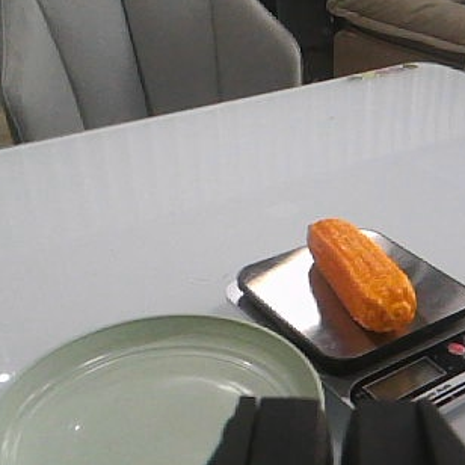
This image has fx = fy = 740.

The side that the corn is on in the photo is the right.
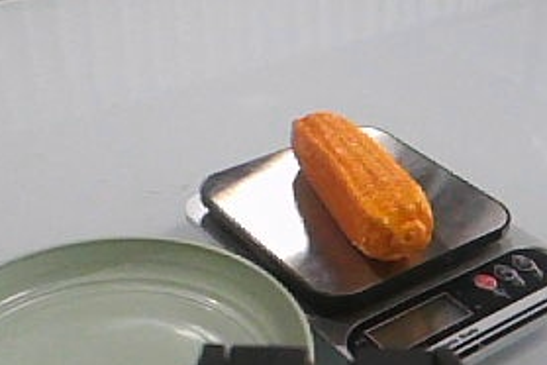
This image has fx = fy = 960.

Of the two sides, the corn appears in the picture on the right.
